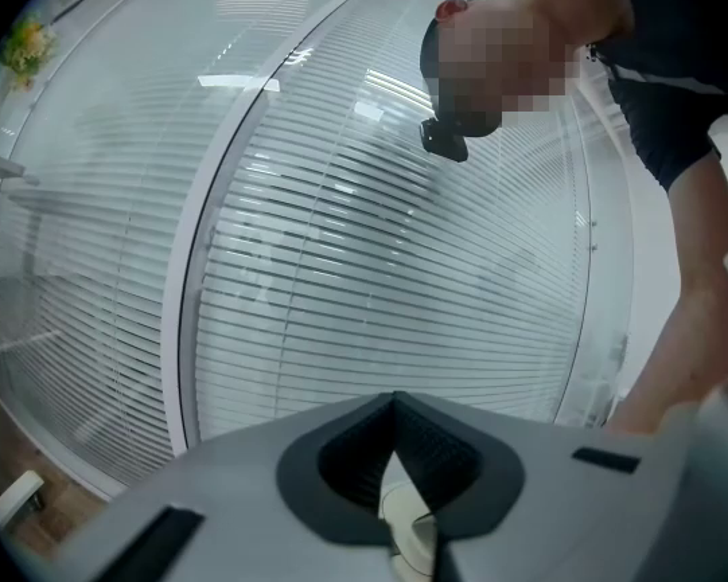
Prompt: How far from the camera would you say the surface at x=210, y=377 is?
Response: 24.9cm

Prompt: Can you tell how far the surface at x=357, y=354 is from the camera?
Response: 29.0cm

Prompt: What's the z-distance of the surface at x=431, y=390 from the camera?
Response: 33.1cm

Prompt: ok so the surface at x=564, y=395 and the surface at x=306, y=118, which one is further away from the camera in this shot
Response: the surface at x=564, y=395

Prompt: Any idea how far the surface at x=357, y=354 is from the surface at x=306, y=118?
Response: 33.8cm

